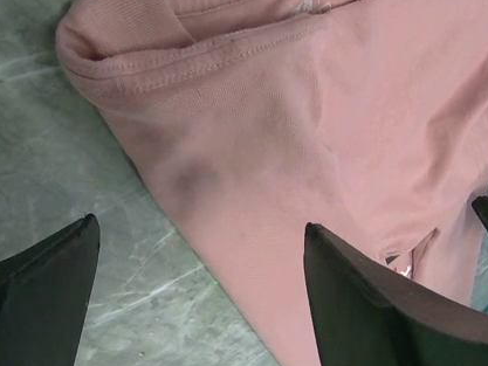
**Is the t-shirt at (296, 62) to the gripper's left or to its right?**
right

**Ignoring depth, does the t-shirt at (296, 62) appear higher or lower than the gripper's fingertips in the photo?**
higher

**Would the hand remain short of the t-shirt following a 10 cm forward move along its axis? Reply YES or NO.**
NO

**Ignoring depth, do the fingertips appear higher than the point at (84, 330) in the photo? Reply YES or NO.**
YES

